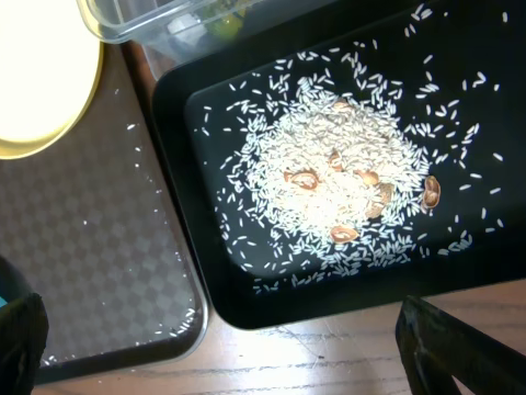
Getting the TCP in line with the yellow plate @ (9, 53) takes 18.3 cm to the left and 5.7 cm up.
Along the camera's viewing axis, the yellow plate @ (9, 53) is 30.7 cm out.
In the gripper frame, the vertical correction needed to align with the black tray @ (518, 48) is 6.3 cm up.
